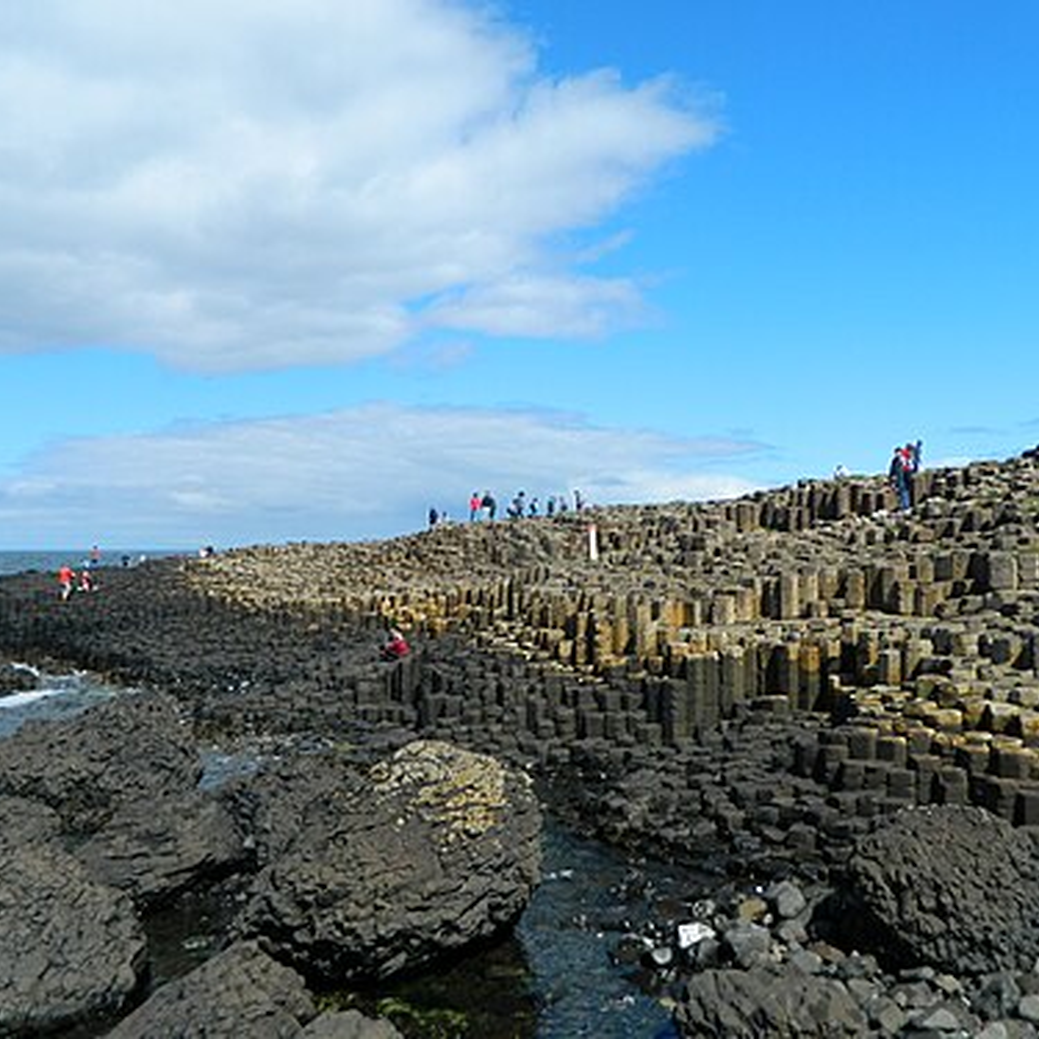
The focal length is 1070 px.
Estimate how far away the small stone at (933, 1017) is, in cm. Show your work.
Edges: (912, 1020), (961, 1020)
Real size ≈ 34.2 cm
Size in the image = 961 - 912 = 49 px
Depth = focal length · real size / size in the image = 1070 · 34.2 / 49 = 746.8 cm
